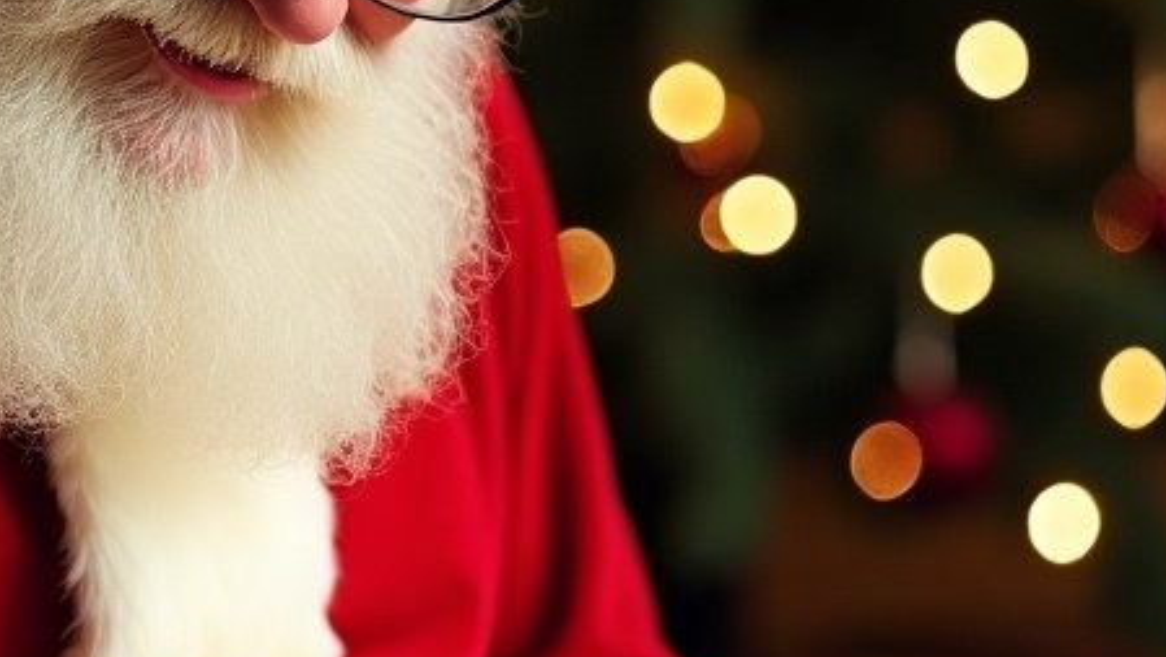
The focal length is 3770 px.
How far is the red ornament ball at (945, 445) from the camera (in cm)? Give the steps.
Edges: (941, 393), (970, 488)
True size: about 8.3 cm
Apparent size = sqrt((970 - 941)^2 + (488 - 393)^2) = 99 px
Depth = focal length * true size / apparent size = 3770 * 8.3 / 99 = 316.1 cm
